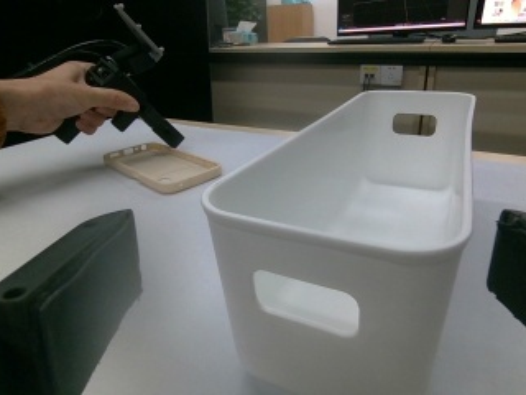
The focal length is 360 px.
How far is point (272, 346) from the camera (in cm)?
15.4
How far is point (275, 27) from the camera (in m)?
3.812
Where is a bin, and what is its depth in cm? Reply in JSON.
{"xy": [360, 216], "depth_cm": 32.6}
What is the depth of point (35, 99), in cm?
36.9
